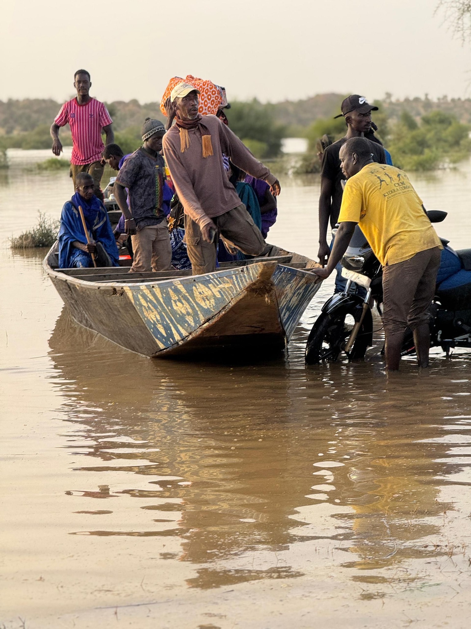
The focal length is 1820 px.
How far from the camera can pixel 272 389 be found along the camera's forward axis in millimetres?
11500

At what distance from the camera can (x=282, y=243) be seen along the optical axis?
27.4 meters

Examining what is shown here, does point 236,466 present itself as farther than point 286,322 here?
No

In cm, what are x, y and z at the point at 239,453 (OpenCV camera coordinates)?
(2, 68, 896)

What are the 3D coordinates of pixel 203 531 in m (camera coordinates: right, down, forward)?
(-0.12, 0.84, 7.03)

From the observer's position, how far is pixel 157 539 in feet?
22.7

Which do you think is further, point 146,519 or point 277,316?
point 277,316

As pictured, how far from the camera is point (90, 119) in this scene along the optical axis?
843 inches

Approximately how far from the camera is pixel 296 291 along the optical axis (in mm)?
12328

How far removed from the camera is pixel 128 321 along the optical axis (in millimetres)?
13625

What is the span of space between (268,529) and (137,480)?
144cm

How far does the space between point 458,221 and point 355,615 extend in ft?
82.9

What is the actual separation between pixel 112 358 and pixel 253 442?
5050mm

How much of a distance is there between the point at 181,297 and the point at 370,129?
211 centimetres

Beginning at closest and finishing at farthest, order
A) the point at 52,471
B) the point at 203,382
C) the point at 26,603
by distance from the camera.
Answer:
the point at 26,603
the point at 52,471
the point at 203,382

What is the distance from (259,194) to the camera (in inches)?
630

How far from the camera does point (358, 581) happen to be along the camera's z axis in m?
6.03

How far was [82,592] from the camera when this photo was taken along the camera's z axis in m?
6.09

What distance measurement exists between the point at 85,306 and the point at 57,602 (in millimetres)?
9294

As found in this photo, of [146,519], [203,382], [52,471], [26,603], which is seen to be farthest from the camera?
[203,382]

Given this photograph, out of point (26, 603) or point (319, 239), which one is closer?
point (26, 603)

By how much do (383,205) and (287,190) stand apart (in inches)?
1614

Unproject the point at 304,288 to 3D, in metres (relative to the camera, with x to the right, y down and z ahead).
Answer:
(0.47, -0.18, 12.51)
